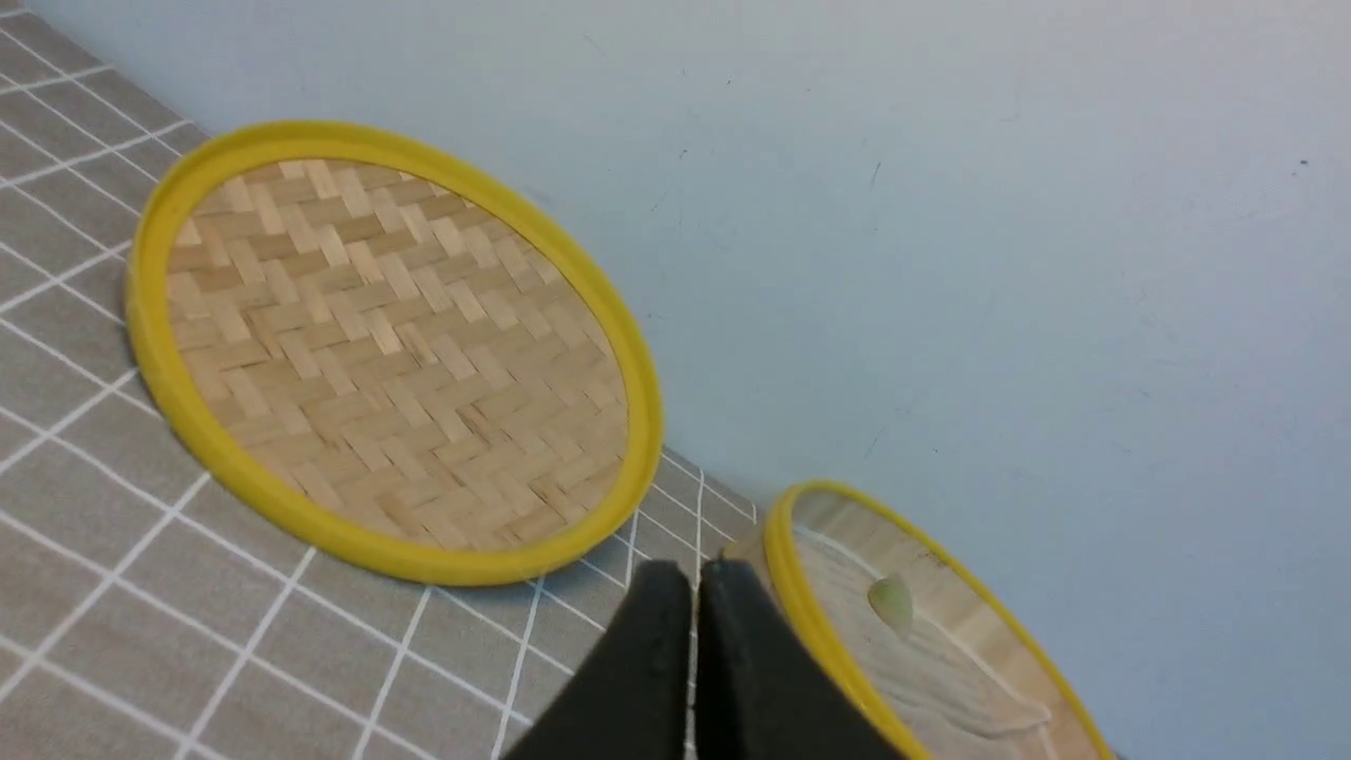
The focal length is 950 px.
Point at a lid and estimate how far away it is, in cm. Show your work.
Pixel: (401, 360)
Edges: (145, 207), (639, 504)
Size in the image = √((639 − 145)² + (504 − 207)²) = 576 px
True size ≈ 24.6 cm
Distance from the camera = focal length × true size ÷ size in the image = 950 × 24.6 ÷ 576 = 40.6 cm
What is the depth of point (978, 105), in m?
0.556
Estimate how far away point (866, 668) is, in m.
0.550
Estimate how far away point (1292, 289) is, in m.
0.603
